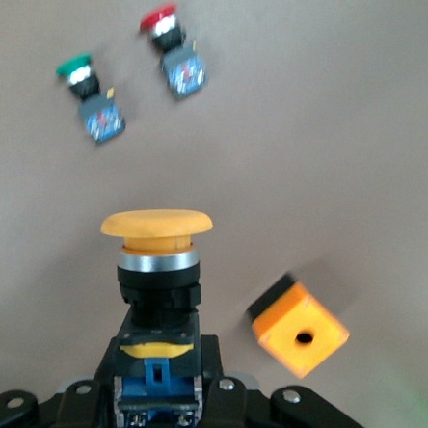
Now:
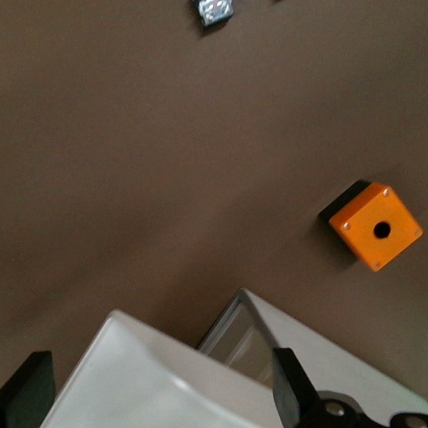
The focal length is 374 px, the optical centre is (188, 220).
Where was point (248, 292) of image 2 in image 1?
hidden
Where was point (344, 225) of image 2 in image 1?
[264, 335]
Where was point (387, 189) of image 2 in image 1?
[308, 296]
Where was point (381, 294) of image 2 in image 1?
[321, 377]
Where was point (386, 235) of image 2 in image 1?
[309, 343]
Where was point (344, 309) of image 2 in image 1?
hidden
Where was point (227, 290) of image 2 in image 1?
hidden
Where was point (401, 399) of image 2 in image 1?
out of view
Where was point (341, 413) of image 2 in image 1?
on the gripper
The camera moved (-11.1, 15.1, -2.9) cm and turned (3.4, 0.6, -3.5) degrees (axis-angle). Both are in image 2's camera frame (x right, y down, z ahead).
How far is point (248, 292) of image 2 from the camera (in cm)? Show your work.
Same point in image 1: hidden, so can't triangulate
Depth ~ 49.1 cm
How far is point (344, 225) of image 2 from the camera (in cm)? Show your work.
Same point in image 1: (264, 335)
Lens distortion: small
With the camera's turn undone = (264, 335) rotated by (-3.4, -0.6, 3.5) degrees = (253, 364)
Shift in y = 364 - 225 = 139 px
Pixels from centre = 364 - 220 = 144 px
Depth = (focal length * move down - pixels from centre * move ahead) / shift = (374 * 15.1 - 144 * (-2.9)) / 139 = (5647.4 - (-417.6)) / 139 = 6065 / 139 = 43.6 cm
